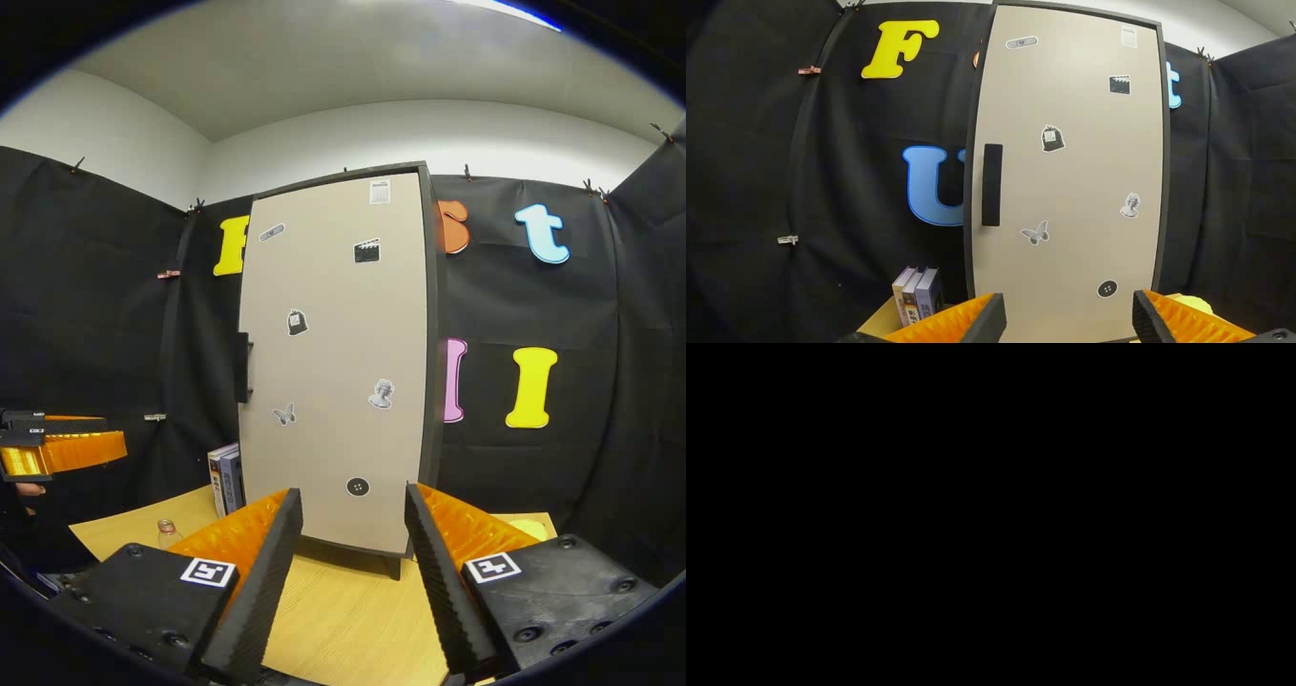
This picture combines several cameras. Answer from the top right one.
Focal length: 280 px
depth at the shut door at pixel [1069, 181] (centimeters) = 47.4
measured depth of the spot at pixel [1249, 83] (centimeters) = 76.2
depth reading for the spot at pixel [1020, 289] (centimeters) = 48.8
d(the spot at pixel [1193, 77], the shut door at pixel [1069, 181]) (centimeters) = 113.7
the spot at pixel [1184, 226] range from camera (centimeters) = 99.0
the spot at pixel [1196, 19]–the spot at pixel [1184, 226] distance (centimeters) = 156.0
depth of the spot at pixel [972, 40] (centimeters) = 100.1
distant one of the spot at pixel [980, 142], the spot at pixel [1196, 19] = spot at pixel [1196, 19]
